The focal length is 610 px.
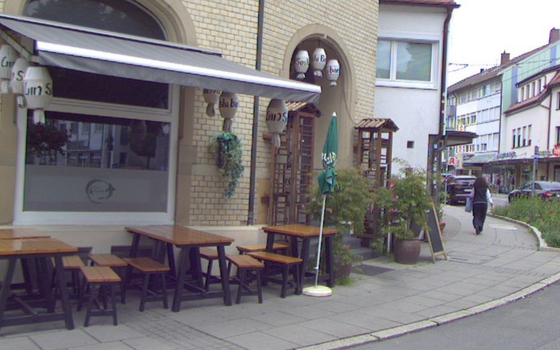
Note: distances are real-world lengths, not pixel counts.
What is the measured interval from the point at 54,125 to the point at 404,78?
29.6 feet

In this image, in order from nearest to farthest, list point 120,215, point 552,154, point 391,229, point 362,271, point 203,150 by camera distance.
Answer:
1. point 120,215
2. point 203,150
3. point 362,271
4. point 391,229
5. point 552,154

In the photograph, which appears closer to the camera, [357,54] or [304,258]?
[304,258]

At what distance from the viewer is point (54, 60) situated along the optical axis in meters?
4.94

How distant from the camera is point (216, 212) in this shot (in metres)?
8.86

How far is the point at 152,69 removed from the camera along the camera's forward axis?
5476 millimetres

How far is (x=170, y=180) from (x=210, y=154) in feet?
2.34

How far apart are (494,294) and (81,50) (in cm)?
618

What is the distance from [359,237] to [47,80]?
7.59 meters

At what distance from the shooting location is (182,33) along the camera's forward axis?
8501mm

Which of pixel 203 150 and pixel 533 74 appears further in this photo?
pixel 533 74

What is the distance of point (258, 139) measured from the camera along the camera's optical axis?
9.46m

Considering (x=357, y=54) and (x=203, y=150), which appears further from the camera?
(x=357, y=54)

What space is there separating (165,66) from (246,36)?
12.2 feet

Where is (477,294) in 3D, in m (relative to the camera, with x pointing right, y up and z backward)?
(2.65, -1.54, -8.24)

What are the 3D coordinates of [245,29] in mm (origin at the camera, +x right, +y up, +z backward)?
(-522, 2076, -9049)

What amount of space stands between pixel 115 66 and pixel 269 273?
451 cm

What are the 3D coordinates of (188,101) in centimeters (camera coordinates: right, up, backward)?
(-128, 99, -849)

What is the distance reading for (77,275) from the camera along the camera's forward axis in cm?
762

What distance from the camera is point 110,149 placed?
523 inches

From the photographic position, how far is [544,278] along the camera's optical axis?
31.9ft

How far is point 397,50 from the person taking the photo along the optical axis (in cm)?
1493

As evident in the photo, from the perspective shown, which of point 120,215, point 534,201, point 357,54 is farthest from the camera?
point 534,201
